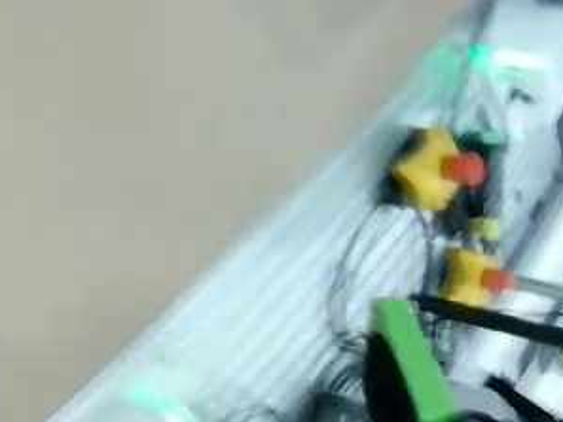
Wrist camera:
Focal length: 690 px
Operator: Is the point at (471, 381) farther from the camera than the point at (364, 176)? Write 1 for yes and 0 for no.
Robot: 1
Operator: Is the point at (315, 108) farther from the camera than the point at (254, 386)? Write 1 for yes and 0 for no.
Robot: 0
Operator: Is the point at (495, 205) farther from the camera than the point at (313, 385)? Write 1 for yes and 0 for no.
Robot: 1
